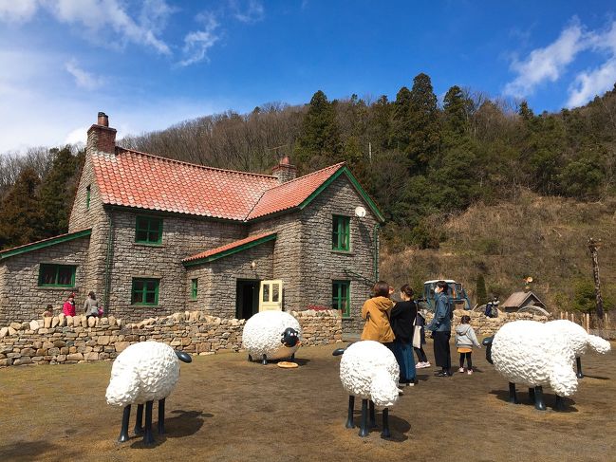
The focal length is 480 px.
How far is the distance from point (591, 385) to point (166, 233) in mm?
16475

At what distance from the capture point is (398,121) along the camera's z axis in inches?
2019

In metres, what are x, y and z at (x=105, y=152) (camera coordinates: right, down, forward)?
(-9.09, -3.54, 21.57)

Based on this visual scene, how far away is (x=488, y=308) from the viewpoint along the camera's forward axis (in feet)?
79.3

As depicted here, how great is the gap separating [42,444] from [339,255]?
52.2 feet

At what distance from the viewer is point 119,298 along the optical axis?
1923 centimetres

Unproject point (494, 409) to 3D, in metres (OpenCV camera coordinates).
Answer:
(2.86, 2.73, 7.34)

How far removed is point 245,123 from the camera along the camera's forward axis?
6905cm

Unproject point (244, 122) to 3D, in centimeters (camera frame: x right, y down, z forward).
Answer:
(-927, -1576, 6986)

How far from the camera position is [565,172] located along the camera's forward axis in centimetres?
4671

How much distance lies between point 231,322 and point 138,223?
7.55 meters

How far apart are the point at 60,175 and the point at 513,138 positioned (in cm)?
4726

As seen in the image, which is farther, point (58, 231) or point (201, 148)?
point (201, 148)

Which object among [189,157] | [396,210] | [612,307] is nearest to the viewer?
[612,307]

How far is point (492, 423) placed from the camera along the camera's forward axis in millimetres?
6518

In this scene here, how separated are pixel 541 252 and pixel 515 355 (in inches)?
1427

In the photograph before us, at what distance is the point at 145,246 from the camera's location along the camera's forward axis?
65.9ft

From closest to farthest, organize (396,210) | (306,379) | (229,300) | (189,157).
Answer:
(306,379), (229,300), (396,210), (189,157)

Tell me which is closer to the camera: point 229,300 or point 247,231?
point 229,300

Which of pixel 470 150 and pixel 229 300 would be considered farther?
pixel 470 150

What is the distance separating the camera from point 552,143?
49401mm

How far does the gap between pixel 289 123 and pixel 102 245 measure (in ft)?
164

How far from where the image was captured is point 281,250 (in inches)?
806
